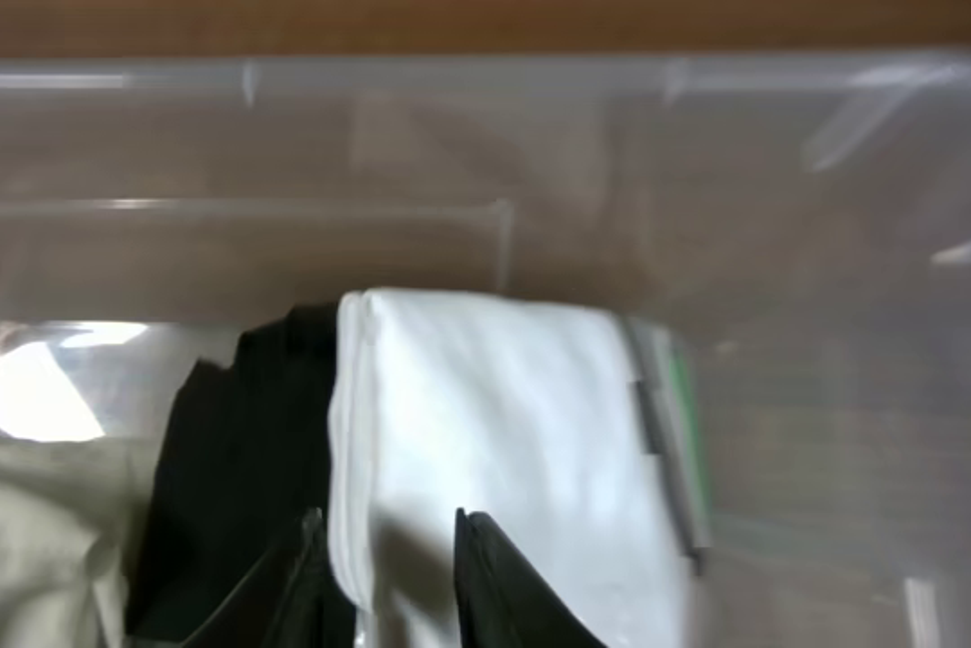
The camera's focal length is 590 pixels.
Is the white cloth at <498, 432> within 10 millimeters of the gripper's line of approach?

nope

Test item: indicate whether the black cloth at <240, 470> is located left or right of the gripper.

The black cloth at <240, 470>? left.

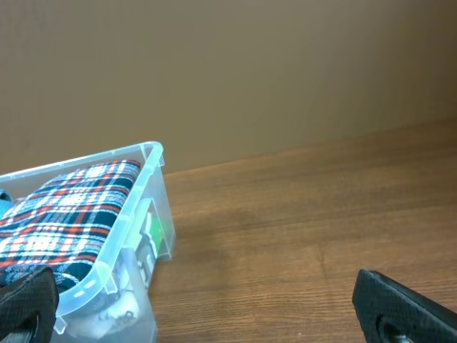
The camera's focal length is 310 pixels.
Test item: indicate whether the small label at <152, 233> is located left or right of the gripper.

The small label at <152, 233>? left.

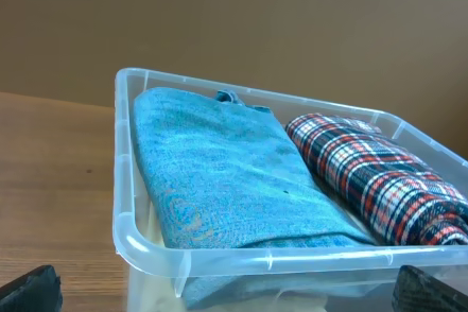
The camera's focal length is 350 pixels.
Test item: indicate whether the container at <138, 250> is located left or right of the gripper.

The container at <138, 250>? left.

